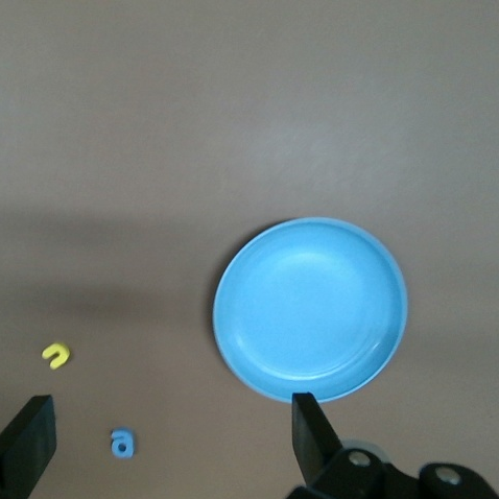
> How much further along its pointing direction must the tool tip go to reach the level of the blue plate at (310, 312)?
Something like 266 millimeters.
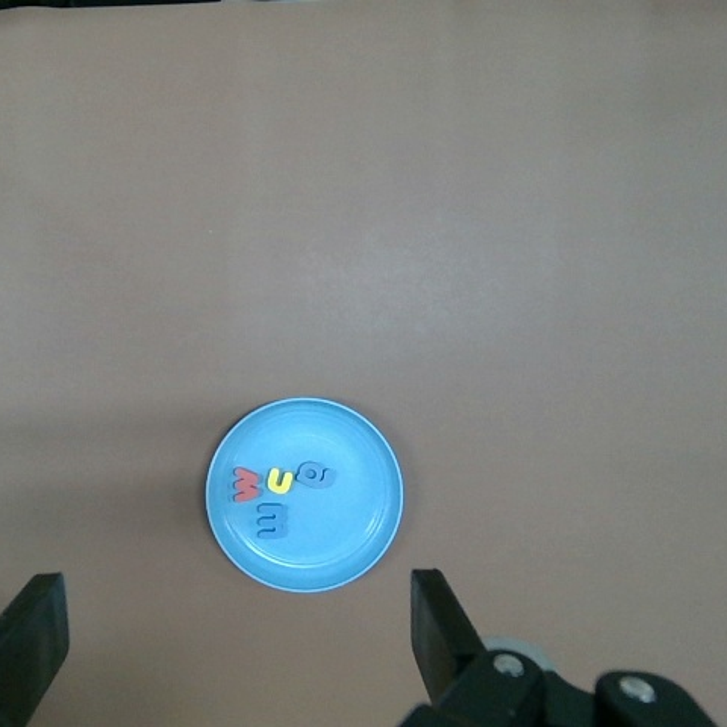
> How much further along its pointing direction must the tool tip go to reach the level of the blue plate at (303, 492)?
Something like 431 millimeters.
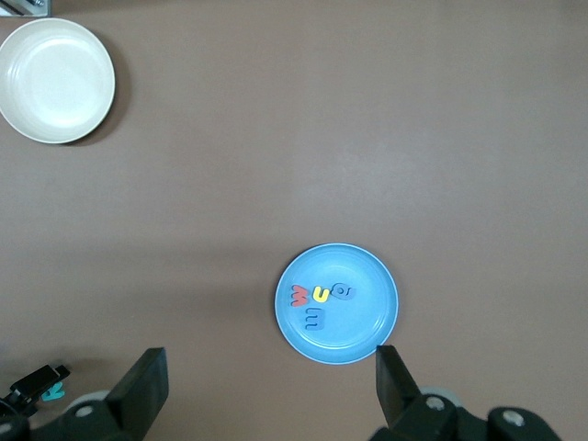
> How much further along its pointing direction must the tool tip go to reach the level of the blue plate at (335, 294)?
Something like 413 millimeters.
